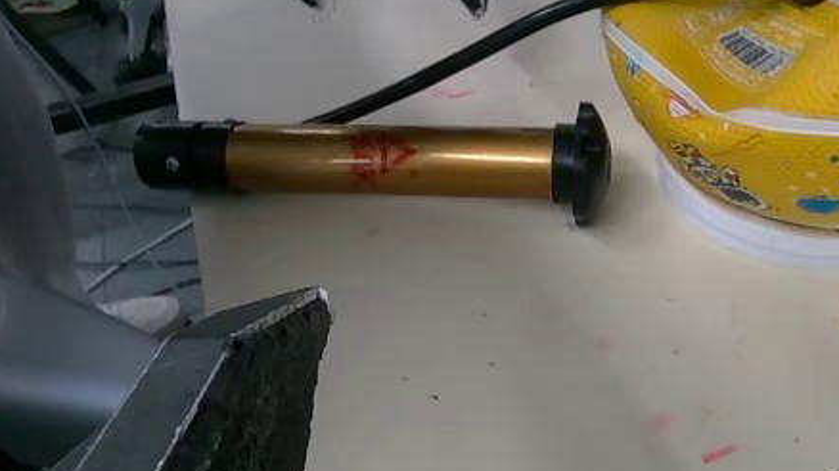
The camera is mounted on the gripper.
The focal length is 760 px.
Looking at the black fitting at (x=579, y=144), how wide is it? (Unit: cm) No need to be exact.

2cm

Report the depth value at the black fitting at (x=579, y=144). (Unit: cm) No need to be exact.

28cm

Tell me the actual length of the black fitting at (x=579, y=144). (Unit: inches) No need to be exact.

2in

